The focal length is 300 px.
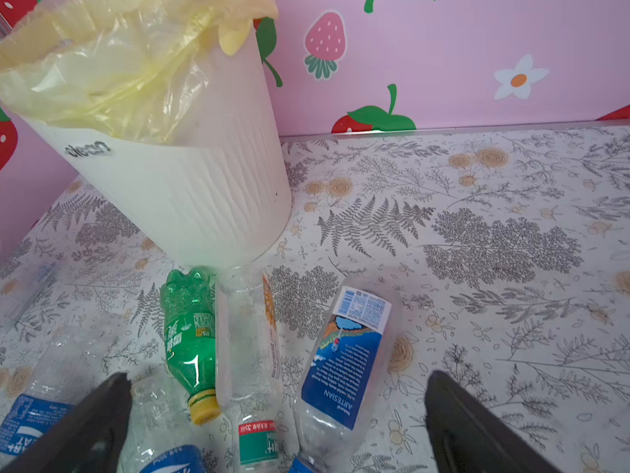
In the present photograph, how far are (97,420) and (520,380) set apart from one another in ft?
1.120

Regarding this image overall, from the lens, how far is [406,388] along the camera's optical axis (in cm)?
31.5

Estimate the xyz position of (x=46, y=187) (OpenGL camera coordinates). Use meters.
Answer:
(-0.643, 0.109, -0.642)

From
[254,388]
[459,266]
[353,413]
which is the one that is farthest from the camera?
[459,266]

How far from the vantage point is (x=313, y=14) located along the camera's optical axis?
44.0 centimetres

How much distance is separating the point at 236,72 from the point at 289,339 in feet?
0.896

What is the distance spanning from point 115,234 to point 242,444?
0.431 meters

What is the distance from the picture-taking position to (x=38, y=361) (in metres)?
0.393

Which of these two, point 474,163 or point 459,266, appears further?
point 474,163

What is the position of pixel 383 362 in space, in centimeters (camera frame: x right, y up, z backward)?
(5.8, -10.3, -28.4)

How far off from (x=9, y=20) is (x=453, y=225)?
2.915 ft

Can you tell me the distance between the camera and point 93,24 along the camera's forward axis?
340 millimetres

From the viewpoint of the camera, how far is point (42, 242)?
54.1cm

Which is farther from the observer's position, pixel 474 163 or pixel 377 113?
pixel 377 113

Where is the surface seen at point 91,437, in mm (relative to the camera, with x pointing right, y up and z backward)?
(-56, -47, -72)

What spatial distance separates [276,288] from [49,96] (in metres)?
0.296

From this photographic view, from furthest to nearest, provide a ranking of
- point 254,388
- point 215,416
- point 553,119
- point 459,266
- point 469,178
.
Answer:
point 553,119 > point 469,178 > point 459,266 > point 215,416 > point 254,388

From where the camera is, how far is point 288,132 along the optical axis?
608mm

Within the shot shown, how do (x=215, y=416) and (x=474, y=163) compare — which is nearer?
(x=215, y=416)

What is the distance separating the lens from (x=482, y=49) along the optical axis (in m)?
0.444

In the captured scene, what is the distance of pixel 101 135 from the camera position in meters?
0.225

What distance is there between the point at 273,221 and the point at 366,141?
0.231m

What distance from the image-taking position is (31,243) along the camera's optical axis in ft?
1.785
